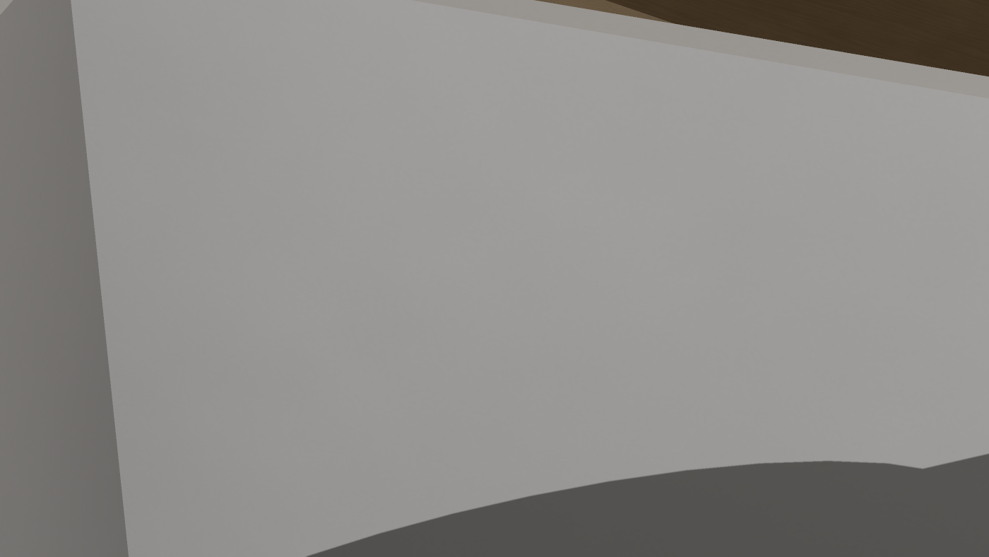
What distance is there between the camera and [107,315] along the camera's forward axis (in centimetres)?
41.7

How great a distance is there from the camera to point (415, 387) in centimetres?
40.6

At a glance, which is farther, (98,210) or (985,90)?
(98,210)

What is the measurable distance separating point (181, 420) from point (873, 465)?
12.3 centimetres

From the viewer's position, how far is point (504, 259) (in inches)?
15.13

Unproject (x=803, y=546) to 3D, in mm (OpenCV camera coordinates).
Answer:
(51, 45, 402)

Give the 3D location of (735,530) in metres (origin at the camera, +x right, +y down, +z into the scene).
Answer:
(0.040, 0.042, 0.404)

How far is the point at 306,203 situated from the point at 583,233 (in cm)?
4.6

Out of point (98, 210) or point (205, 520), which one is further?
point (205, 520)

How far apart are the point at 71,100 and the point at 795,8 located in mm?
2233

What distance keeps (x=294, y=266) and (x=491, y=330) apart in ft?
0.112

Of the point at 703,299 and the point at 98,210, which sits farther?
the point at 98,210

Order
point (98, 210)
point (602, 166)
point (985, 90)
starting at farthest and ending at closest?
1. point (98, 210)
2. point (602, 166)
3. point (985, 90)

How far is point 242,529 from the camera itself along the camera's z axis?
0.439m

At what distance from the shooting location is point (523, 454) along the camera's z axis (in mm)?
408

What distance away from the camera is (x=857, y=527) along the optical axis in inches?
15.60

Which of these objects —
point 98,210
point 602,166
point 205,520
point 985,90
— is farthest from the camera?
point 205,520

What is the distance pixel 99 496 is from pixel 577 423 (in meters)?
0.091

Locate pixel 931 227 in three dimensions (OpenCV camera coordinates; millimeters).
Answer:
(65, -7, 357)

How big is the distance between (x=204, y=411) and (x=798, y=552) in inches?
4.18

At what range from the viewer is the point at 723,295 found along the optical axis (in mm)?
376

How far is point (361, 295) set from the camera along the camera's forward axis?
0.397 m

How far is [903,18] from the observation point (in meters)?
2.557
